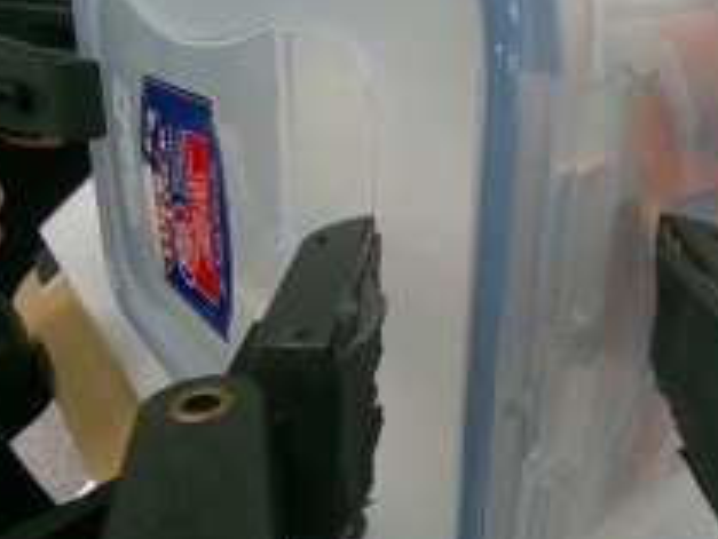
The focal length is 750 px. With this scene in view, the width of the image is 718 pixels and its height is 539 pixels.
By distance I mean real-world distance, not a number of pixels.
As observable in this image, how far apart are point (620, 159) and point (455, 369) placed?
3.4 cm

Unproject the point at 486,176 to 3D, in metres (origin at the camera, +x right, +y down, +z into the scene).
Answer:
(0.015, -0.011, 0.085)

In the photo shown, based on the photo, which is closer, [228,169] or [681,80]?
[681,80]

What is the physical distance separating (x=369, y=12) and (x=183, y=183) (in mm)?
122

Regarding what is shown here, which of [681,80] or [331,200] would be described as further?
[331,200]

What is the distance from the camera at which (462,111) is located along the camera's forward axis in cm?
8.9

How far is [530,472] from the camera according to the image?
0.097 meters

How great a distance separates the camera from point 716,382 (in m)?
0.077

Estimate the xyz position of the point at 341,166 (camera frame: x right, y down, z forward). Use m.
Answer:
(-0.003, -0.018, 0.130)

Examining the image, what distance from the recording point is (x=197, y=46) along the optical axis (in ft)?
0.607

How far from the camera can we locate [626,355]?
110 mm

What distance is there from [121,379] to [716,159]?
1.135ft

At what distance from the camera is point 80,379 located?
434mm

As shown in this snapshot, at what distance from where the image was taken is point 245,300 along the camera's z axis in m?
0.195

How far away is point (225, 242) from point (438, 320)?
0.357 feet

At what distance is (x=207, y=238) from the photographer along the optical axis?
0.208m

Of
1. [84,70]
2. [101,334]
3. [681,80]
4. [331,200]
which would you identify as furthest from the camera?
[101,334]

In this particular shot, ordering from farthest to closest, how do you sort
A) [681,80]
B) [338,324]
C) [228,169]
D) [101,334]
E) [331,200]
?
[101,334], [228,169], [331,200], [681,80], [338,324]

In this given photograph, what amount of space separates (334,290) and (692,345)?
0.042 m

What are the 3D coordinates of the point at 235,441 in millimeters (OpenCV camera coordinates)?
(-10, 14, 64)

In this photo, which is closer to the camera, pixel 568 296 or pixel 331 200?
pixel 568 296

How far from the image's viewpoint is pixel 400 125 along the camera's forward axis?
0.333 ft

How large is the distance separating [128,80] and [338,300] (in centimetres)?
17.0
